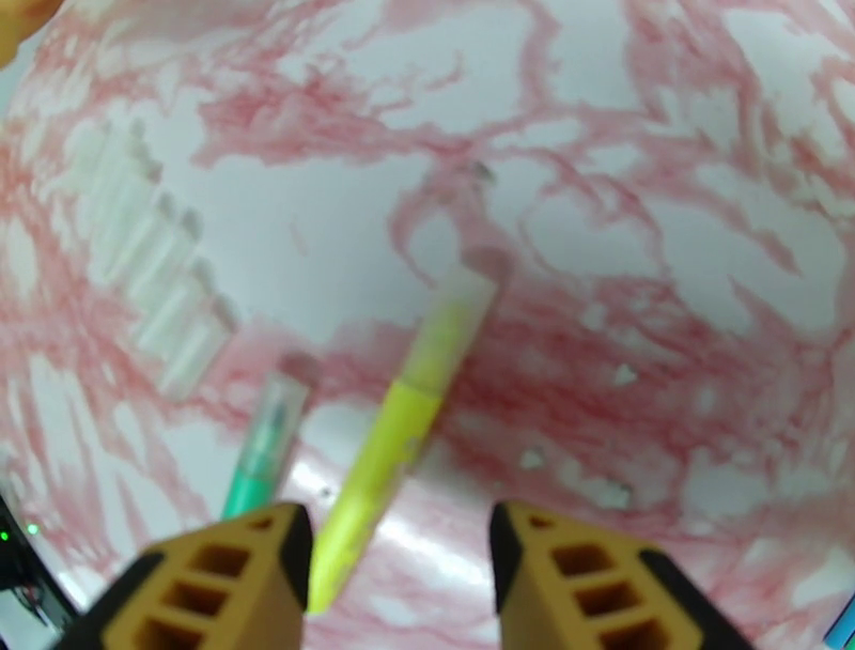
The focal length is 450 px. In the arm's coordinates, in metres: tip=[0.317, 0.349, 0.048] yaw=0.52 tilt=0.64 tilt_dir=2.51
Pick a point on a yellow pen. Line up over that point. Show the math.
Yellow pen: pixel (399, 434)
Going straight down, the gripper lands at: (451, 481)
Gap right in the picture: about -0.012 m
Gap up in the picture: about 0.017 m
Picture right, in the arm's axes = (cos(yaw), sin(yaw)) = (cos(0.52), sin(0.52)) = (0.868, 0.497)
Picture up, in the arm's axes = (-sin(yaw), cos(yaw)) = (-0.497, 0.868)
Move = gap right * picture right + gap up * picture up = -0.012 * (0.868, 0.497) + 0.017 * (-0.497, 0.868) = (-0.019, 0.009) m
New position = tip + move = (0.317, 0.349) + (-0.019, 0.009) = (0.298, 0.358) m
Distance to move = sqrt((-0.019)^2 + 0.009^2) = 0.021 m
Already lined up (within 0.02 m)? 0.021 >= 0.02, so no
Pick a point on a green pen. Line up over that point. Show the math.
Green pen: pixel (266, 439)
Going straight down, the gripper lands at: (451, 481)
Gap right in the picture: about -0.058 m
Gap up in the picture: about 0.011 m
Picture right, in the arm's axes = (cos(yaw), sin(yaw)) = (cos(0.52), sin(0.52)) = (0.868, 0.497)
Picture up, in the arm's axes = (-sin(yaw), cos(yaw)) = (-0.497, 0.868)
Move = gap right * picture right + gap up * picture up = -0.058 * (0.868, 0.497) + 0.011 * (-0.497, 0.868) = (-0.056, -0.019) m
New position = tip + move = (0.317, 0.349) + (-0.056, -0.019) = (0.261, 0.330) m
Distance to move = sqrt((-0.056)^2 + (-0.019)^2) = 0.059 m
Already lined up (within 0.02 m)? 0.059 >= 0.02, so no
